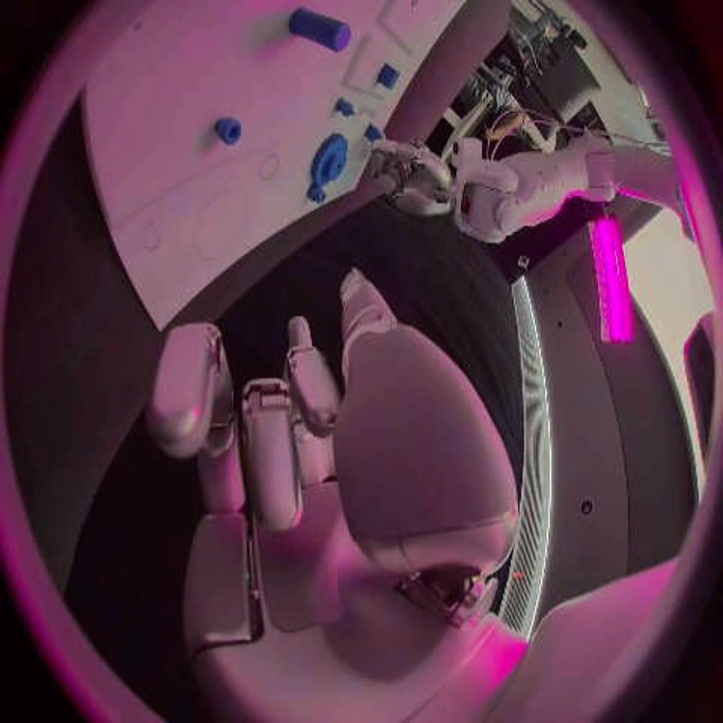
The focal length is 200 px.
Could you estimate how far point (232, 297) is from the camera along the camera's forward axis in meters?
0.256

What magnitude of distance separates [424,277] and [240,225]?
99.1cm

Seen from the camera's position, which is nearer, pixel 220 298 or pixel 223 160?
pixel 223 160

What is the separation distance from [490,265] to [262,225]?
2.420 m

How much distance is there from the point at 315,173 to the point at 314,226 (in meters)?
0.149

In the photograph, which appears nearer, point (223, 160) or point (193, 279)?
point (223, 160)

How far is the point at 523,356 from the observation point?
149.6 centimetres

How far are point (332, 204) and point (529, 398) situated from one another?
173.7 centimetres

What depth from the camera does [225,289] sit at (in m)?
0.229

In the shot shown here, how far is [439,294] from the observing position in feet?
3.357

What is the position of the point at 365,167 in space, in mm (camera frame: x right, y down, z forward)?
(19, -315, 341)

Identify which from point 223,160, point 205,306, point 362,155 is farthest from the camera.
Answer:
point 362,155

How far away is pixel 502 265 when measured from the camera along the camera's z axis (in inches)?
85.18

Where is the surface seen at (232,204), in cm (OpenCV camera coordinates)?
(-11.2, -11.5, 14.3)

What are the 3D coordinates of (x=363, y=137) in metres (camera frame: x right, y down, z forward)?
(0.012, -0.276, 0.240)

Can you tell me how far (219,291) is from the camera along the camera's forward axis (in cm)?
21.9

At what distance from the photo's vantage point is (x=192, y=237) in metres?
0.123

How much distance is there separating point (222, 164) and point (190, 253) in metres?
0.067

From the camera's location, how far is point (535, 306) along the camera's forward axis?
171.6cm

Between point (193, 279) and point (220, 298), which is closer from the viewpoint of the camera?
point (193, 279)

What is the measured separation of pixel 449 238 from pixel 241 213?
1699mm

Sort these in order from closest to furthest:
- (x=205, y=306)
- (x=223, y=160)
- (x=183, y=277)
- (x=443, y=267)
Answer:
(x=223, y=160), (x=183, y=277), (x=205, y=306), (x=443, y=267)

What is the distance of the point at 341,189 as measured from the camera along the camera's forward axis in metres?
0.318
